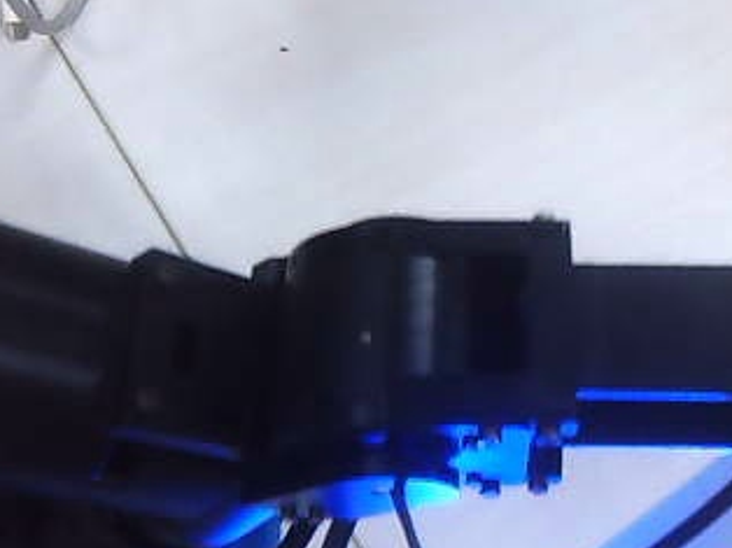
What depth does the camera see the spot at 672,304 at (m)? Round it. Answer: Somewhere near 0.24 m.
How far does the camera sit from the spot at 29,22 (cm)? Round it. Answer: Approximately 51 cm.
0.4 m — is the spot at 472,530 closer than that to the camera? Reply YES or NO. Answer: NO
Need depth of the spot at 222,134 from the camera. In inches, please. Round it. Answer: It's 21 in away.
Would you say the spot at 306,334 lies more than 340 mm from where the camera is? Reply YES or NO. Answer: NO
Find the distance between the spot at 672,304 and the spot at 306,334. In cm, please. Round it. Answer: My estimate is 8 cm.
